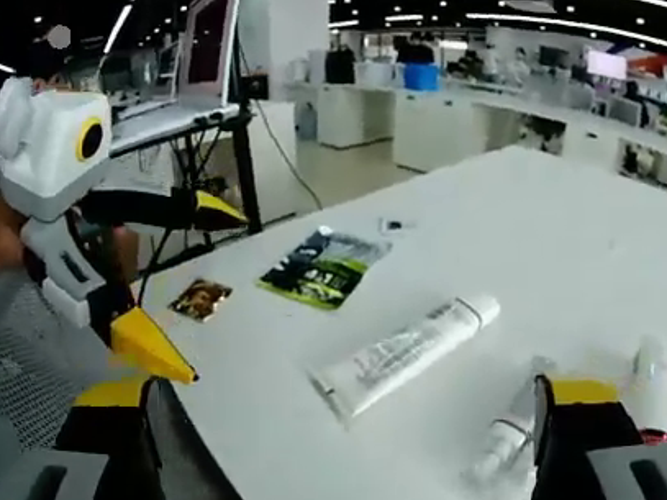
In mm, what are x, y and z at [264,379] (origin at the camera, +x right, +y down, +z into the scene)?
(-61, 114, 286)

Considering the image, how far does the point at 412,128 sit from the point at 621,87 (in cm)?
306.8

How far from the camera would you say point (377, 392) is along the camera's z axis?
0.864ft

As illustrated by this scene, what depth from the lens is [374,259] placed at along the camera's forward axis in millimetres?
446

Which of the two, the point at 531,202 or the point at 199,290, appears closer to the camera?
the point at 199,290

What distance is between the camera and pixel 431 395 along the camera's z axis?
0.855 feet

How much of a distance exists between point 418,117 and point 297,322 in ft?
9.305

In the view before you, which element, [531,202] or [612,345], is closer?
[612,345]

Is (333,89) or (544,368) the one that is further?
(333,89)

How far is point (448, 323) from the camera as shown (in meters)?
0.298

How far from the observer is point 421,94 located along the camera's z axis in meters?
2.707

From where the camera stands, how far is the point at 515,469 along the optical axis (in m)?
0.169

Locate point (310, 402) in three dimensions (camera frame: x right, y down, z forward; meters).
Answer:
(-0.019, 0.124, 0.264)

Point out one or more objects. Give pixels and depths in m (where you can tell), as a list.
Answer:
- mesh chair [0, 384]
- green packet [325, 266]: 0.434 m
- tube [402, 354]: 0.280 m
- small brown packet [200, 297]: 0.387 m

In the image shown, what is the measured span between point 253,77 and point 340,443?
485.7cm

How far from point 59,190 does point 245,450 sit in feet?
0.709

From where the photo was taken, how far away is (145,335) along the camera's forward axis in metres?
0.153

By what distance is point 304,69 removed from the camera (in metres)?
3.985
